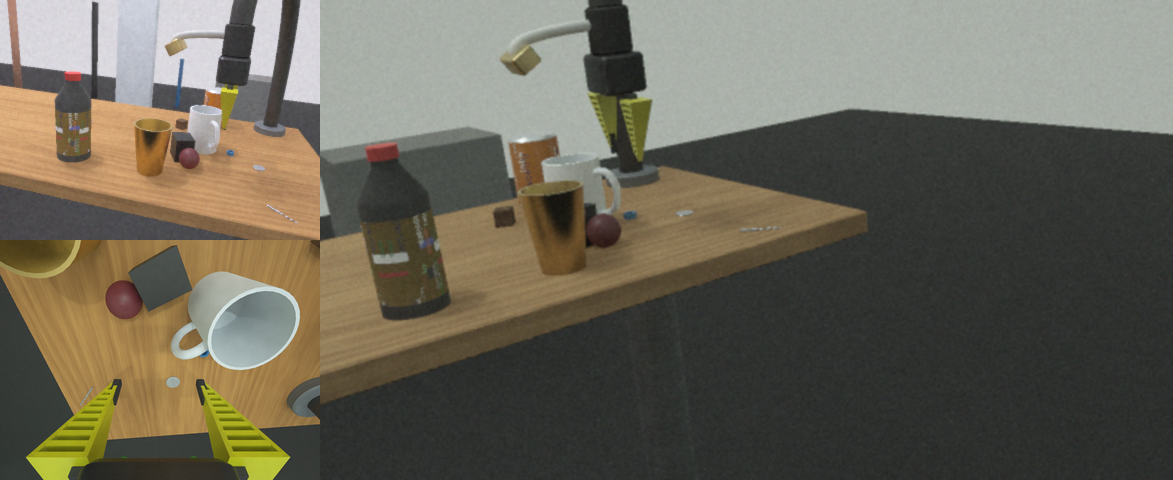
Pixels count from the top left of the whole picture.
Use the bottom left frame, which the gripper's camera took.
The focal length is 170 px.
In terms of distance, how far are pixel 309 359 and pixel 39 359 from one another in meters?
1.356

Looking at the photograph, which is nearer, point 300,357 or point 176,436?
point 300,357

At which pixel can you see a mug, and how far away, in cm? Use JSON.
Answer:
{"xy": [241, 323], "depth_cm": 21.6}

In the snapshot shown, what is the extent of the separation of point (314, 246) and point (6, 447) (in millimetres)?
2456

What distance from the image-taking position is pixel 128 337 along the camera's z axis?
247 millimetres

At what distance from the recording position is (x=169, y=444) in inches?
68.83

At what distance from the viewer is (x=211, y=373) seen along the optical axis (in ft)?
0.951

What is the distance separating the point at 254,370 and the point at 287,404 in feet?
0.418

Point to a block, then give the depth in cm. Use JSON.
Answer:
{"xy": [161, 278], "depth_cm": 15.9}

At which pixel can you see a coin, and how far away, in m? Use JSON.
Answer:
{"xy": [172, 382], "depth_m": 0.294}

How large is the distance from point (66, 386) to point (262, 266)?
337 millimetres

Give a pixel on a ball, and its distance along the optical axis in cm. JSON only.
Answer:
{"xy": [123, 299], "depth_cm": 17.7}

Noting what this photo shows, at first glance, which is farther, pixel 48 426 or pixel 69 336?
pixel 48 426

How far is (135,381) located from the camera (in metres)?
0.293

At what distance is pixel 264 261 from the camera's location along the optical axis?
19.9 centimetres

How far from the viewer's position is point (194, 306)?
7.51 inches

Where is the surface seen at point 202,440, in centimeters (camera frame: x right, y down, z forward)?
(43.8, 82.2, 173.2)

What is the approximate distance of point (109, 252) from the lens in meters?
0.188

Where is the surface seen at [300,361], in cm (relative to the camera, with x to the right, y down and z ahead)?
(23.6, 0.3, 28.3)

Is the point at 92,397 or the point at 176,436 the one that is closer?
the point at 92,397

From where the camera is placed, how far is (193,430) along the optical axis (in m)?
0.377
